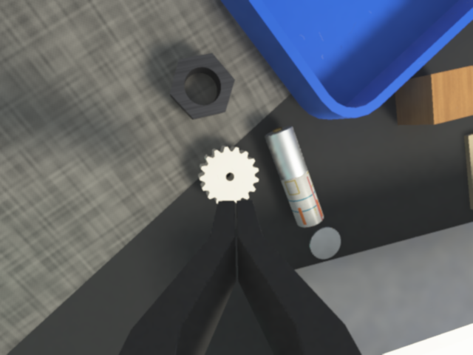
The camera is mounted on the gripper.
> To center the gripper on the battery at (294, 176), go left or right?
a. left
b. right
b.
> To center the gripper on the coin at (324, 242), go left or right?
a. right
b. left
a.
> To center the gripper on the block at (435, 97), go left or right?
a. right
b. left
a.
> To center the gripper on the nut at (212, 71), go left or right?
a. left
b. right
a.
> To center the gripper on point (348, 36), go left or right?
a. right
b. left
a.
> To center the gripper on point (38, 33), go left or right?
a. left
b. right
a.
